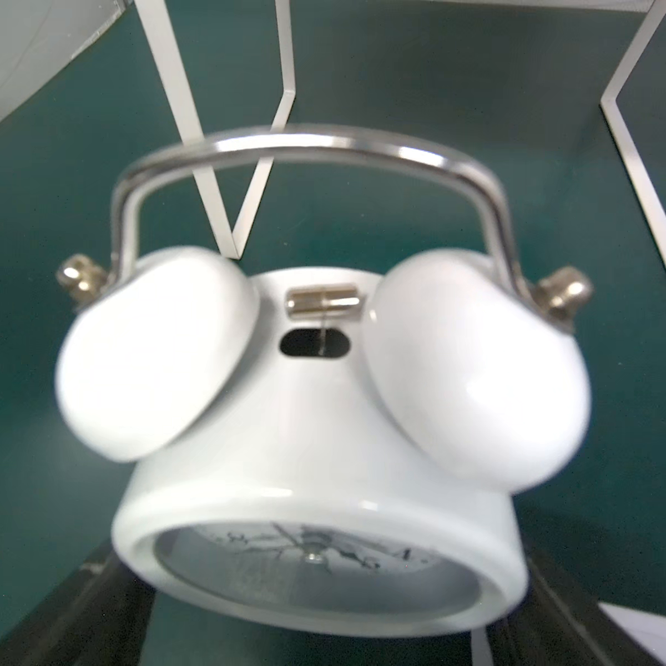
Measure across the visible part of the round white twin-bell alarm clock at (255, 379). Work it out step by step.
True span ≈ 9.0 cm
Opposite edges: (56, 376), (588, 385)
Apparent span = √((588 - 56)² + (385 - 376)²) = 532 px
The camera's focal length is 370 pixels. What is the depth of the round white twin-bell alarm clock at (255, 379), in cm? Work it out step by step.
Distance from the camera = focal length × true span / apparent span = 370 × 9.0 / 532 = 6.3 cm
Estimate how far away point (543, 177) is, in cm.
30.0
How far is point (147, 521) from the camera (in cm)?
6.2
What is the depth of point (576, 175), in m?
0.299
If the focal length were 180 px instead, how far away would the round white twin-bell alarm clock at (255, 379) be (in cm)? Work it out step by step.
Distance from the camera = focal length × true span / apparent span = 180 × 9.0 / 532 = 3.0 cm
